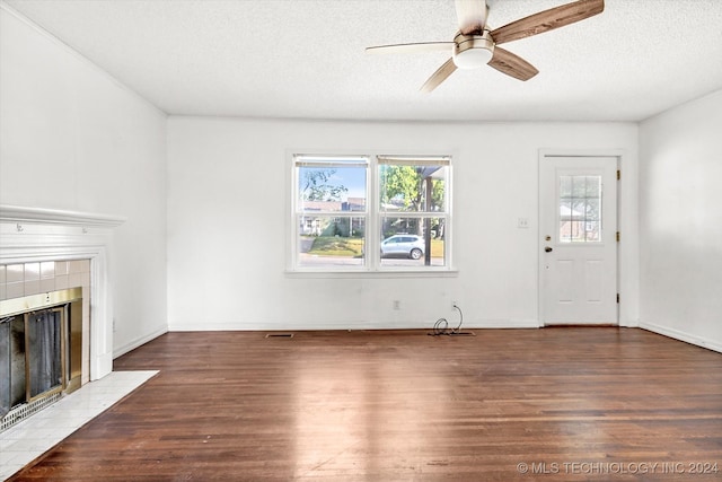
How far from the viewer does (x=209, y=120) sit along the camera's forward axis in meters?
4.20

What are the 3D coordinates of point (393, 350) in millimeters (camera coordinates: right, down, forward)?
(314, 1067, 3508)

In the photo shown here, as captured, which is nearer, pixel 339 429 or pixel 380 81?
pixel 339 429

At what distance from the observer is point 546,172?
4.41 metres

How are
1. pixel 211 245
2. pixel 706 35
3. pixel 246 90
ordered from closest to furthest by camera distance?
pixel 706 35, pixel 246 90, pixel 211 245

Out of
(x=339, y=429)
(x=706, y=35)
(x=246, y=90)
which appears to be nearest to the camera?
(x=339, y=429)

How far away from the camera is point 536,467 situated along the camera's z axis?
67.7 inches

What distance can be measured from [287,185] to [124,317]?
212 centimetres

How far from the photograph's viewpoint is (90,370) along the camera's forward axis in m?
2.75

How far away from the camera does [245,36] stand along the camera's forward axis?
2521 mm

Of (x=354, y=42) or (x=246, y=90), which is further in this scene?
(x=246, y=90)

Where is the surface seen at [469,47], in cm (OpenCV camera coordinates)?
(63, -112, 208)

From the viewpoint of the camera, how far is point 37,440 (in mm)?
1926

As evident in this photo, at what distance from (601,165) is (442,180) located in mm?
1953

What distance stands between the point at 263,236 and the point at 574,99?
367cm

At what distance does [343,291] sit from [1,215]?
9.93ft

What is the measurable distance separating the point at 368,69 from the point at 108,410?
310cm

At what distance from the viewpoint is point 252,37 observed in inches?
99.8

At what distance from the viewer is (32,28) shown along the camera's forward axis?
2.37 metres

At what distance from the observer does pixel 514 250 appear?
4.38 metres

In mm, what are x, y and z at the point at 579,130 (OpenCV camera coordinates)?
(2670, -1352, 4398)

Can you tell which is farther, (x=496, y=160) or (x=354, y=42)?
(x=496, y=160)

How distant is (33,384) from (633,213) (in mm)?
5909
